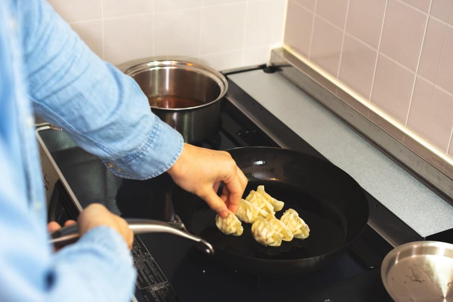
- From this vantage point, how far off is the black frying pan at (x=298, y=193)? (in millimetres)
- approx. 1279 millimetres
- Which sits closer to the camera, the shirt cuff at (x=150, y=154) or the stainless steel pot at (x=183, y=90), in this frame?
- the shirt cuff
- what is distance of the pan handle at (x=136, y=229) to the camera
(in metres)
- approx. 0.942 metres
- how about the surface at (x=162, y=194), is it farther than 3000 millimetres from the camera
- no
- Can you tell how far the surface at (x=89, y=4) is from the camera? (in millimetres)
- approx. 1379 millimetres
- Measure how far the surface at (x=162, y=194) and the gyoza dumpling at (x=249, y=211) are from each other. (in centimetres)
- approx. 16.5 centimetres
